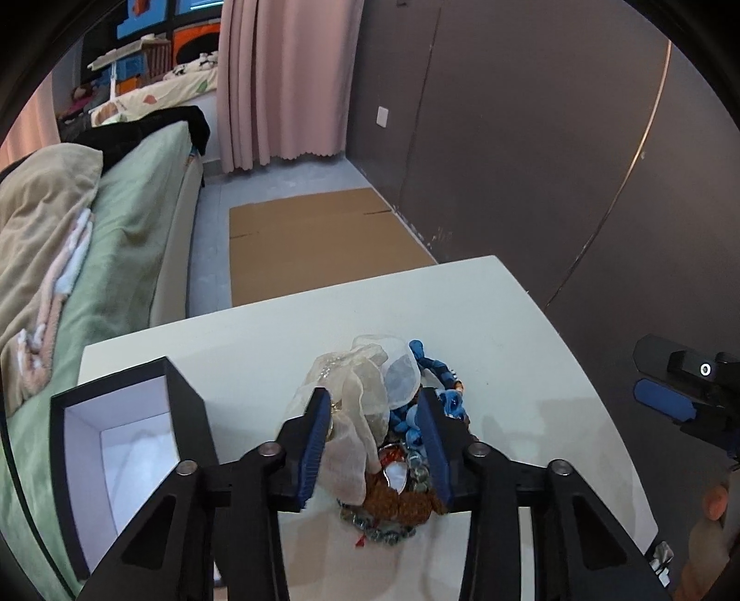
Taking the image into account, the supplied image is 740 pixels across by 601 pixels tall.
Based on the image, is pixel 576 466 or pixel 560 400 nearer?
pixel 576 466

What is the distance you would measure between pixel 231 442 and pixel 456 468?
14.3 centimetres

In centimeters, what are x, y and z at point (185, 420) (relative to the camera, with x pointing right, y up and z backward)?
(-9.5, -5.1, -11.6)

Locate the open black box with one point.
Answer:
(124, 443)

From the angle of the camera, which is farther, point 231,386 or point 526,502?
point 231,386

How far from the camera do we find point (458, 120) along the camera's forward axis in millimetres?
661

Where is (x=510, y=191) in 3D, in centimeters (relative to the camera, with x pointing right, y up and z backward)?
(34.5, 32.3, -59.5)

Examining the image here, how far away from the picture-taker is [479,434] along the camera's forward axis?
0.175 metres

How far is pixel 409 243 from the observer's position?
1028mm

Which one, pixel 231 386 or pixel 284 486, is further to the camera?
pixel 231 386

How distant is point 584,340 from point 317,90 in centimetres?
150.5

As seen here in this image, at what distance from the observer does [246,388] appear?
0.176m

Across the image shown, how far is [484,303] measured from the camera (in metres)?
0.248

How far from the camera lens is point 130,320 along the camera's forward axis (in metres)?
0.298

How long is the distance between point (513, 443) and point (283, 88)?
1.550 m

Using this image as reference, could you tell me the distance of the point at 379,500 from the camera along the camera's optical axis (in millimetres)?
122

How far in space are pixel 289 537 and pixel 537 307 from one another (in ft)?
0.932

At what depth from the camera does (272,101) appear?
1.023 metres
